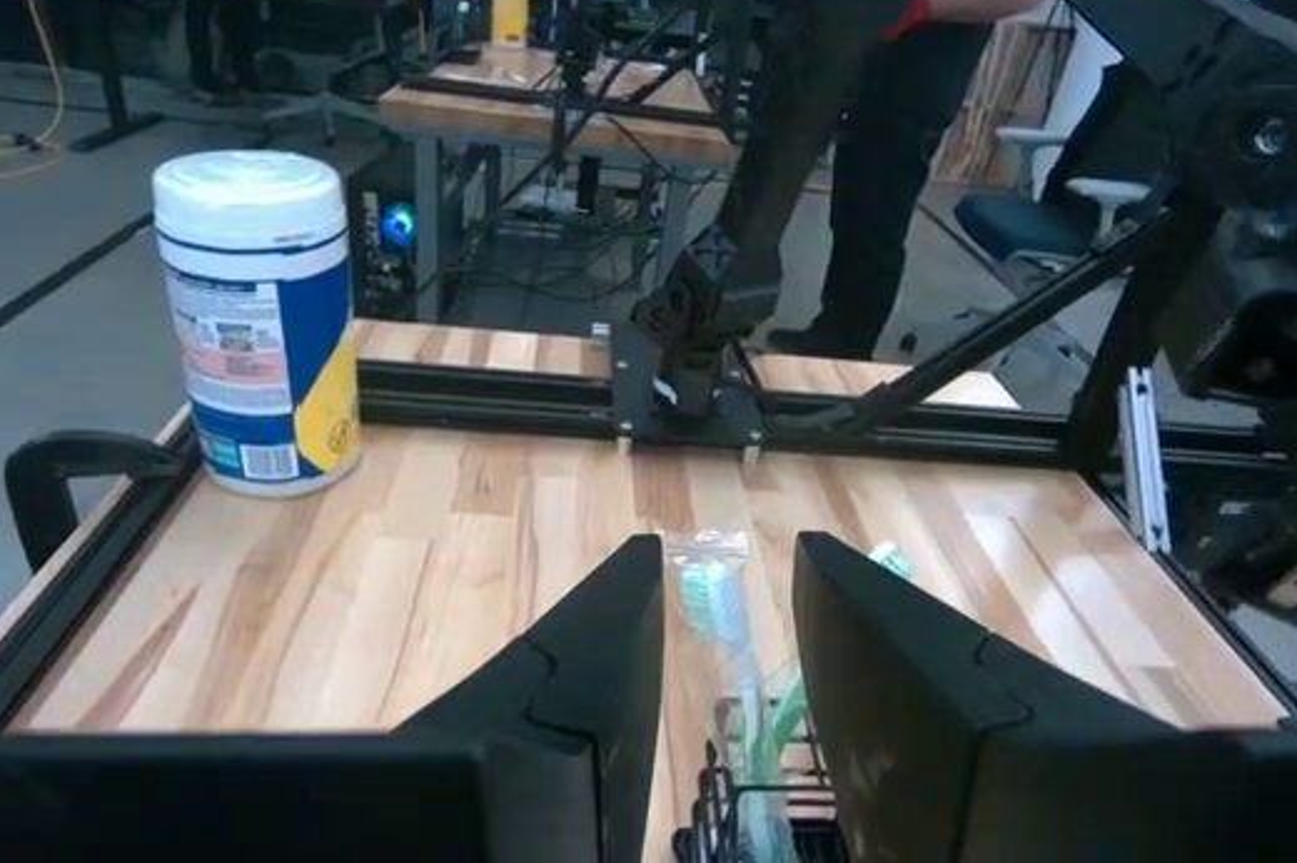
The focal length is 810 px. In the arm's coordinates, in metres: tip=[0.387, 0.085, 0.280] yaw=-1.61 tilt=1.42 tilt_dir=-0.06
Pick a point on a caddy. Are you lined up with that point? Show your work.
Caddy: pixel (764, 821)
Where the gripper would land if it went straight down: below the image
Offset right in the image ≈ 0.048 m
Offset up in the image ≈ 0.110 m
Image right, in the arm's axes = (cos(yaw), sin(yaw)) = (cos(-1.61), sin(-1.61)) = (-0.039, -0.999)
Image up, in the arm's axes = (-sin(yaw), cos(yaw)) = (0.999, -0.039)
Move = offset right × image right + offset up × image up = 0.048 × (-0.039, -0.999) + 0.110 × (0.999, -0.039) = (0.108, -0.052) m
New position = tip + move = (0.387, 0.085) + (0.108, -0.052) = (0.495, 0.033) m
Length of the move = √(0.108² + (-0.052)²) = 0.120 m
Lined up (within 0.02 m)? 0.120 ≥ 0.02, so no
